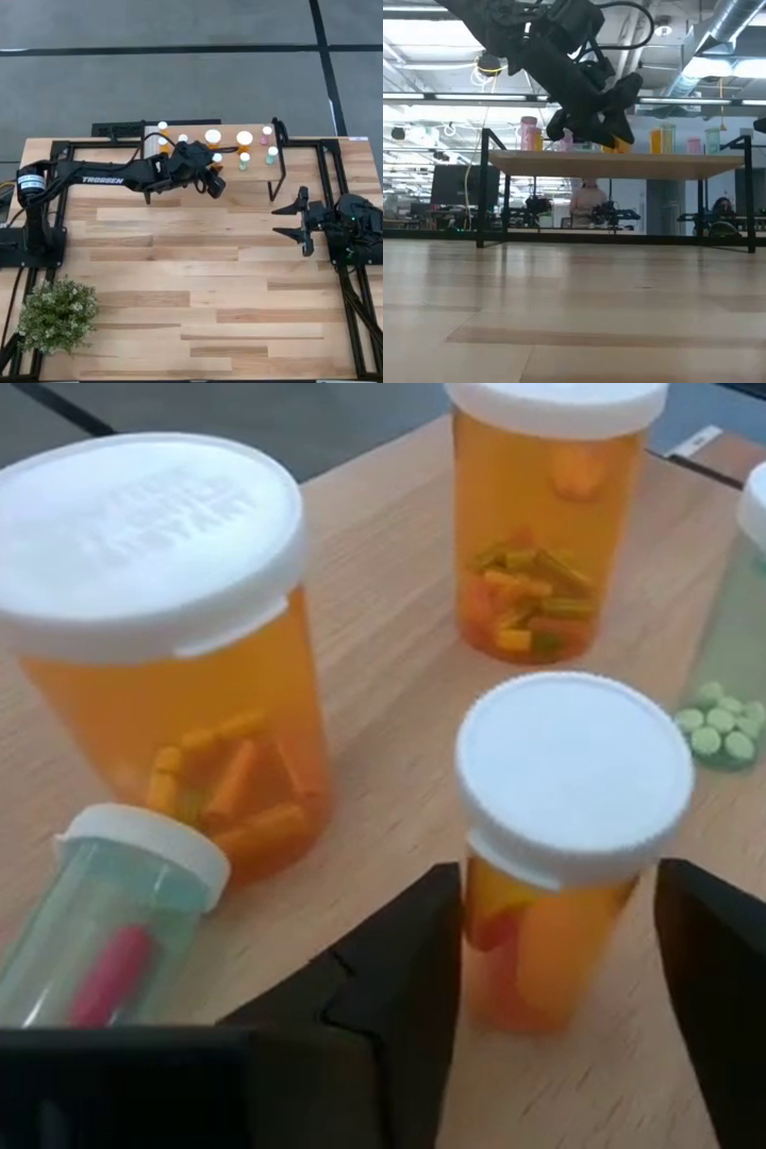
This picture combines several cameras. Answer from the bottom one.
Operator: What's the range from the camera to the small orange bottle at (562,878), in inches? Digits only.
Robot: 3
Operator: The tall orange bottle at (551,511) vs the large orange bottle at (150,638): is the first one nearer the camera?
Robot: No
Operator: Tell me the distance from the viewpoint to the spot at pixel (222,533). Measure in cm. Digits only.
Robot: 9
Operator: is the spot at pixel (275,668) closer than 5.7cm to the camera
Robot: No
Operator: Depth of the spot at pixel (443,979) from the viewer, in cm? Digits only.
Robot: 9
